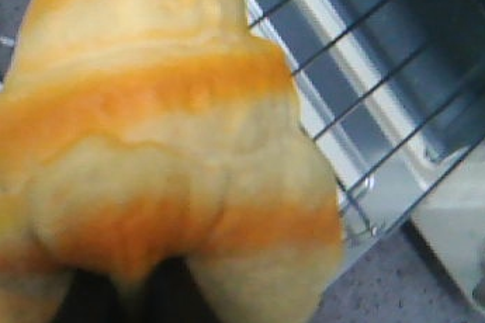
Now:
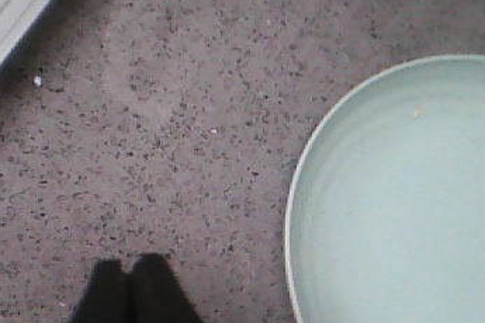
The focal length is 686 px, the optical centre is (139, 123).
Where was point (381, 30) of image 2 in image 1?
out of view
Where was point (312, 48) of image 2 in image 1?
out of view
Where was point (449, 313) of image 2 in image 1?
out of view
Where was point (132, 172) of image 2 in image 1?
out of view
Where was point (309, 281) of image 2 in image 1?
out of view
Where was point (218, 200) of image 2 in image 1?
out of view
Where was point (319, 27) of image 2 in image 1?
out of view
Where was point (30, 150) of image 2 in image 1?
out of view
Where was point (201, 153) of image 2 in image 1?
out of view
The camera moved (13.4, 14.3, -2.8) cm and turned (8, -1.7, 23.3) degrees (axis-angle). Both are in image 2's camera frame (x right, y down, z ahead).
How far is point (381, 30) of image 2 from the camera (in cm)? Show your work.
Match in image 1: out of view, so can't triangulate
Depth ≈ 35.5 cm
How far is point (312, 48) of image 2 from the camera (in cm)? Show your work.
Match in image 1: out of view, so can't triangulate
Depth ≈ 34.4 cm
